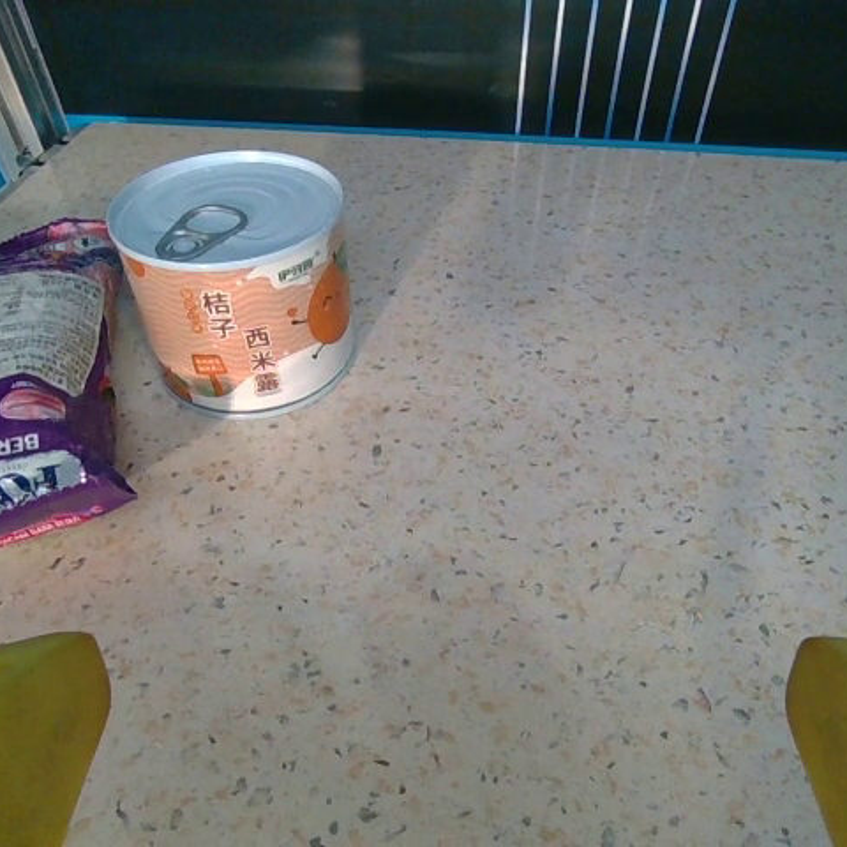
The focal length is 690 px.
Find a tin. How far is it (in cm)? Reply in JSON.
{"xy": [228, 239], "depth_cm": 21.2}
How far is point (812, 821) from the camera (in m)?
0.153
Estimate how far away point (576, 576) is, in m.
0.197
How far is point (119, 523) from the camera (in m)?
0.211
